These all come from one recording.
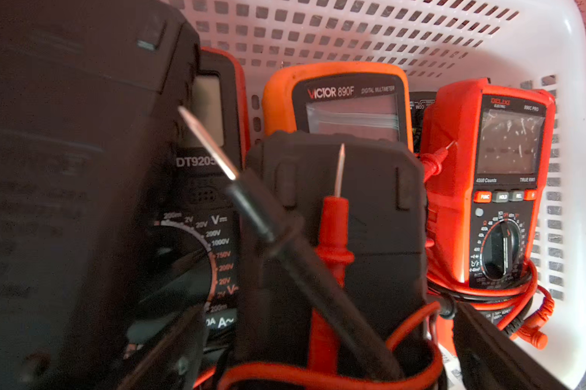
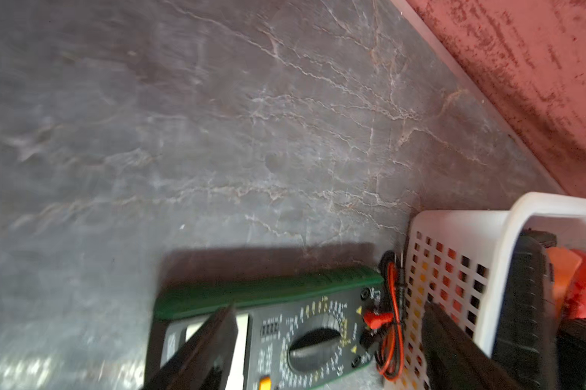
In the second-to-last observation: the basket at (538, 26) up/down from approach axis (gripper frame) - 9.3cm up
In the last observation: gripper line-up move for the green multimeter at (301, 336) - 1.9cm to the left / 9.2cm down
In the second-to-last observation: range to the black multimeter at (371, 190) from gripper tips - 4.8cm
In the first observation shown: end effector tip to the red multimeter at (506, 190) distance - 14.4cm
